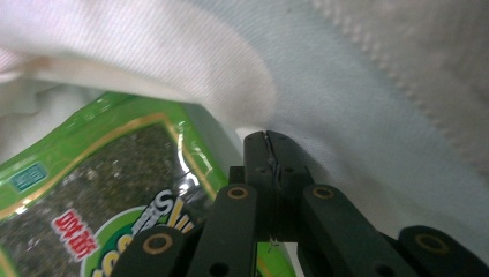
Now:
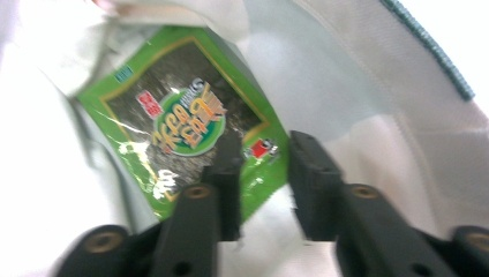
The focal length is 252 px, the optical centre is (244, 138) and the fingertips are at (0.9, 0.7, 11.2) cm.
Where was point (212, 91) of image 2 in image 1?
[186, 213]
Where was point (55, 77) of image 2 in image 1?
out of view
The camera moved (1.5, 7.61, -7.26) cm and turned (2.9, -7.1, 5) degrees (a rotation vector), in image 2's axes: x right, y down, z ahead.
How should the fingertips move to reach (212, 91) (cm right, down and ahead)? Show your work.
Same point in image 1: (186, 213)
Lens distortion: small
Corrected for the turn = (186, 213) rotated by (-2.9, 7.1, -5) degrees = (225, 229)
Shift in y = 229 - 91 = 138 px
Pixels from centre = 229 - 138 = 91 px
Depth = (focal length × move down - pixels from centre × move ahead) / shift = (252 × 7.61 - 91 × (-7.26)) / 138 = (1917.72 - (-660.66)) / 138 = 2578.38 / 138 = 18.7 cm
Right of the camera = (x - centre x) × depth / focal length = (212 - 244) × 18.7 / 252 = -2.4 cm
Down from the camera = (y - centre y) × depth / focal length = (91 - 138) × 18.7 / 252 = -3.5 cm
From the fingertips = (right, down, depth) - fingertips = (-2.4, -3.5, 18.7) - (0.9, 0.7, 11.2) = (-3.3, -4.2, 7.5) cm
Would closing now pinch that exact spot? no
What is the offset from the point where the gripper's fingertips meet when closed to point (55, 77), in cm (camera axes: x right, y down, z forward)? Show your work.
Same point in image 1: out of view, so can't triangulate
Estimated depth ≈ 17.4 cm
Right of the camera ≈ -13.2 cm
Down from the camera ≈ -4.2 cm
From the fingertips = (right, down, depth) - fingertips = (-13.2, -4.2, 17.4) - (0.9, 0.7, 11.2) = (-14.1, -4.9, 6.2) cm
Would closing now pinch that exact spot? no
